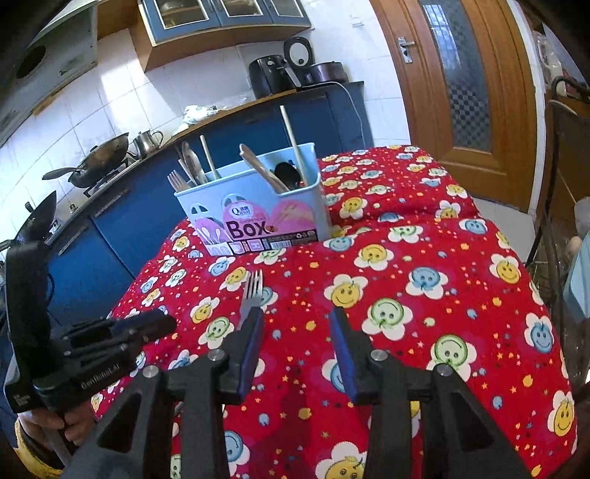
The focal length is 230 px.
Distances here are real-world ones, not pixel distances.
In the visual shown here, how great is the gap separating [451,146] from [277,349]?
147.0cm

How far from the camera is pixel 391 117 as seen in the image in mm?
1189

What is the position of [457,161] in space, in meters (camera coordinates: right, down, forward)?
(0.999, -0.580, 1.041)

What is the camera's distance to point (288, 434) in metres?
0.115

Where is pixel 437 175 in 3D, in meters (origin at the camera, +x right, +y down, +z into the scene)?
(0.236, -0.135, 0.307)

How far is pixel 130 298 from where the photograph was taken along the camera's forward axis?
1.034 feet

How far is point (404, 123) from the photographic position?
1.152 metres

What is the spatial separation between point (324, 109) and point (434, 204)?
1049 mm

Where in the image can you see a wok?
(99,158)

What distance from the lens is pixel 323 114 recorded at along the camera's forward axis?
1.034 meters

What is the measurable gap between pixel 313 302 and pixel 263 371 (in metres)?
0.075

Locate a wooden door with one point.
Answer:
(457,85)

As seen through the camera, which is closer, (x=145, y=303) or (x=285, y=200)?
(x=285, y=200)

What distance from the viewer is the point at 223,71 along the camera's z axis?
101.3 cm

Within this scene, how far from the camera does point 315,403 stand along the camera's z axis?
0.129 metres

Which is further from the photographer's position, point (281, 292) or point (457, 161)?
point (457, 161)

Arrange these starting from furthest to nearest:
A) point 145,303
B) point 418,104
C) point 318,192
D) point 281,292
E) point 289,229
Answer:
point 418,104 > point 145,303 > point 289,229 > point 318,192 > point 281,292

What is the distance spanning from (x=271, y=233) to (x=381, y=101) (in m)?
1.442

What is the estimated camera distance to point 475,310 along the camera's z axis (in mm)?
132
